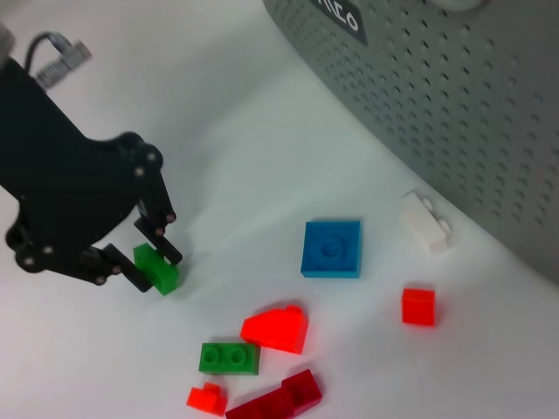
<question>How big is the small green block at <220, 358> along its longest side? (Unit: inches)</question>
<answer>1.3 in.</answer>
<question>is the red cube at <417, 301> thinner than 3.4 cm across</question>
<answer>Yes.</answer>
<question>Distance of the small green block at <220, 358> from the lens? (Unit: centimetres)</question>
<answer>28.9 cm.</answer>
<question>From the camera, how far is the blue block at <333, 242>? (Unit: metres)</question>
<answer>0.300 m.</answer>
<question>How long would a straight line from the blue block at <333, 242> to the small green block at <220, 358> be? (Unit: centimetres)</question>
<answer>8.9 cm.</answer>
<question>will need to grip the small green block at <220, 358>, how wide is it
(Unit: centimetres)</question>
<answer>1.6 cm.</answer>
